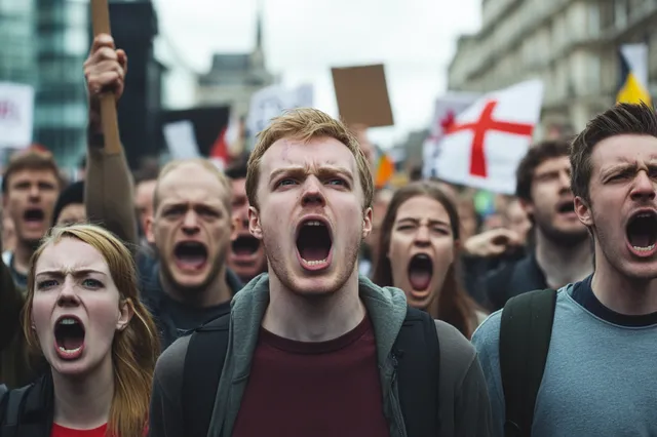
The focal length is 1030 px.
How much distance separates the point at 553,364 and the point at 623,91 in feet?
20.7

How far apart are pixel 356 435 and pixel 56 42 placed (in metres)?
78.4

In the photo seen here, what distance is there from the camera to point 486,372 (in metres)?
3.09

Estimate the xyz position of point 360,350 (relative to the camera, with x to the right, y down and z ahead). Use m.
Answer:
(0.09, 0.36, 2.79)

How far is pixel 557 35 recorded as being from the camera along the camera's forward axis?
2613 inches

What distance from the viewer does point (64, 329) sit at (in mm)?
3531

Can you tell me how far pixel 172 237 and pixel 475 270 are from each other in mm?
2849

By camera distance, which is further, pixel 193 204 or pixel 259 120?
pixel 259 120

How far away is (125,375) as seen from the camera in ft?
11.6

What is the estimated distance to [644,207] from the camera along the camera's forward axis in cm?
303

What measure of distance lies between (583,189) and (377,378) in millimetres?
965

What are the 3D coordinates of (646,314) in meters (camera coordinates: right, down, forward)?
(0.93, 0.28, 3.01)

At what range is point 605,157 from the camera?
3.13m

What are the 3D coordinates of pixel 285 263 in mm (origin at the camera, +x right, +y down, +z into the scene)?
(-117, 122, 2826)

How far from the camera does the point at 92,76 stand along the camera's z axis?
13.3 ft

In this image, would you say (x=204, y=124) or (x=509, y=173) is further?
(x=204, y=124)

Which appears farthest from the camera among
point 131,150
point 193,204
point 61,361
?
point 131,150

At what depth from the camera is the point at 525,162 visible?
5469 mm

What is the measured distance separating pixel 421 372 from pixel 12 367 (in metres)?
2.10

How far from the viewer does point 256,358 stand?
2775 mm

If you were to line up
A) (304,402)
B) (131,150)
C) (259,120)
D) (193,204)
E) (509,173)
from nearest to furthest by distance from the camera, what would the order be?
(304,402) → (193,204) → (509,173) → (259,120) → (131,150)

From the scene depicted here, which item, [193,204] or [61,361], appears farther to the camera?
[193,204]

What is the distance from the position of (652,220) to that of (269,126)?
1171 mm
